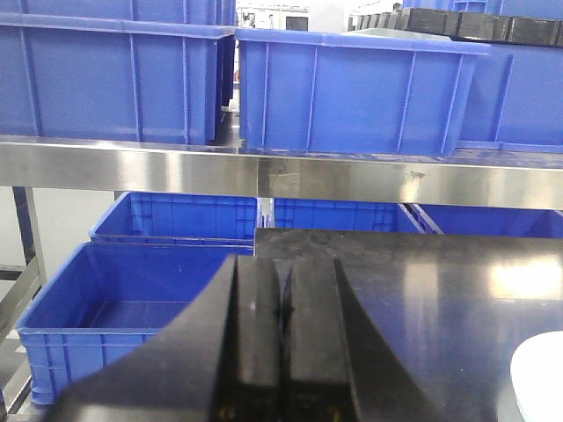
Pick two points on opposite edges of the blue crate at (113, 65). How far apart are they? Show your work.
Physical size ≈ 15.1 cm
Opposite edges: (109, 138), (117, 20)
Size in pixels = sqrt((117 - 109)^2 + (138 - 20)^2) = 118 px
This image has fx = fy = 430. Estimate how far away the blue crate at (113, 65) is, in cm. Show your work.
Depth = focal length * physical size / size in pixels = 430 * 15.1 / 118 = 55.0 cm
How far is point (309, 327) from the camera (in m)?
0.087
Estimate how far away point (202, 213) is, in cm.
132.8
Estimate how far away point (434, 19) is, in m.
0.675
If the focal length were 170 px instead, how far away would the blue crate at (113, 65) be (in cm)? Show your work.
Depth = focal length * physical size / size in pixels = 170 * 15.1 / 118 = 21.8 cm
